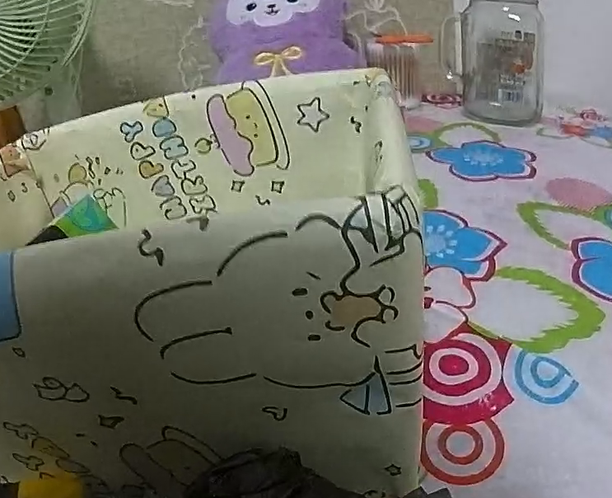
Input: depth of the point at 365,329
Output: 9.6 centimeters
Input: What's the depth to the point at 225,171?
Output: 23.5 centimeters
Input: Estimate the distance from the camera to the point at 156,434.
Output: 11.7 centimeters
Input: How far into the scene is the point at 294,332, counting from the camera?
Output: 9.7 centimeters
